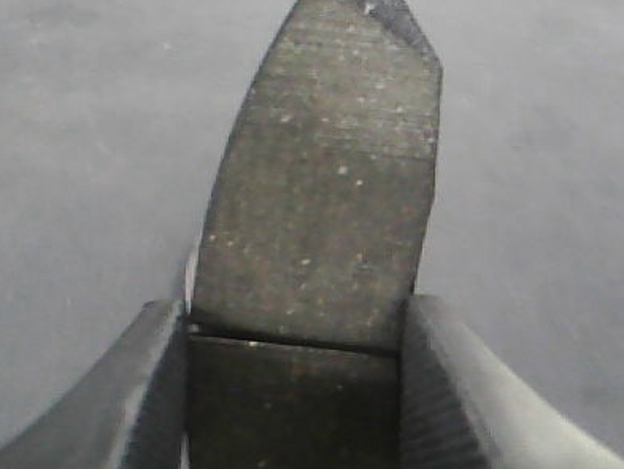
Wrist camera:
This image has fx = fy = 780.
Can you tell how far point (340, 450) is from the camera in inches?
Depth: 5.1 in.
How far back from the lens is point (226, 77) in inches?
It's 24.7 in away.
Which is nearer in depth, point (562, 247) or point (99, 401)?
Point (99, 401).
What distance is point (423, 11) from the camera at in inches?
Around 27.7 in.
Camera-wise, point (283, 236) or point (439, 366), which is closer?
Point (439, 366), by the look of it.
